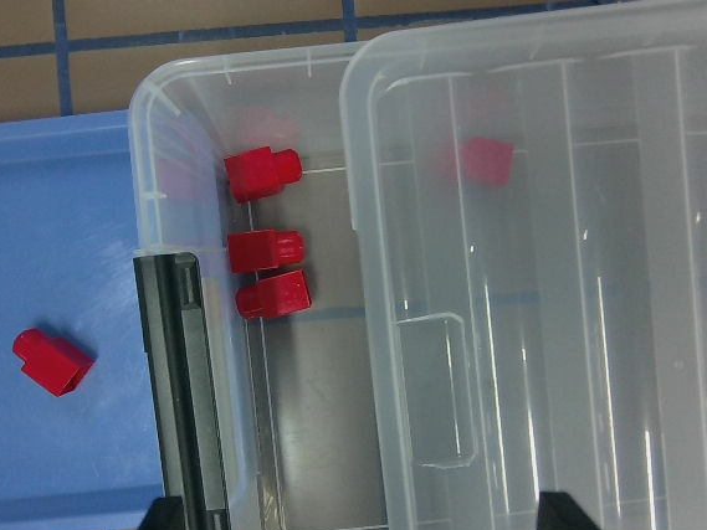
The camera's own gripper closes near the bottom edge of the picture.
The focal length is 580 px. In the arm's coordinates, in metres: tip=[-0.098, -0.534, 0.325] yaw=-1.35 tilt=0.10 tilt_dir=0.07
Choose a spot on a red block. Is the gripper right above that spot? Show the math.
Red block: pixel (56, 365)
Where the gripper would land: (325, 364)
Offset right in the picture: about -0.214 m
Offset up in the picture: about 0.006 m
Picture right, in the arm's axes = (cos(yaw), sin(yaw)) = (cos(-1.35), sin(-1.35)) = (0.219, -0.976)
Picture up, in the arm's axes = (-sin(yaw), cos(yaw)) = (0.976, 0.219)
Move = offset right * picture right + offset up * picture up = -0.214 * (0.219, -0.976) + 0.006 * (0.976, 0.219) = (-0.041, 0.210) m
Goal = tip + move = (-0.098, -0.534) + (-0.041, 0.210) = (-0.139, -0.324) m
Distance to move = sqrt((-0.041)^2 + 0.210^2) = 0.214 m
Lined up (within 0.02 m)? 0.214 >= 0.02, so no
